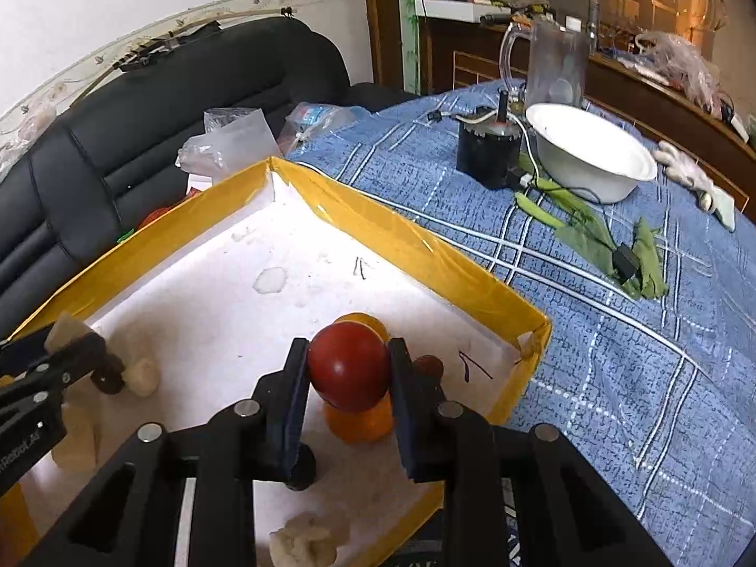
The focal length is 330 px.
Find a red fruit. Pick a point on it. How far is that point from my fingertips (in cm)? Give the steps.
Where the fingertips would meet: at (348, 356), depth ≈ 12.9 cm
Red fruit: at (348, 360), depth ≈ 9.9 cm
Ahead = object depth − fingertip depth = 9.9 − 12.9 = -3.0 cm
Right of the fingertips ≈ 0.0 cm
Down from the fingertips ≈ -0.7 cm
Straight-line distance = √(ahead² + right² + down²) = √((-3.0)² + 0.0² + (-0.7)²) = 3.1 cm
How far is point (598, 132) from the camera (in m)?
0.256
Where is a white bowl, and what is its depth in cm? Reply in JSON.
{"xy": [602, 175], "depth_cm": 20.1}
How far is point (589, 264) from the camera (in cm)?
16.9
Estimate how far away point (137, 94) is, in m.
0.653
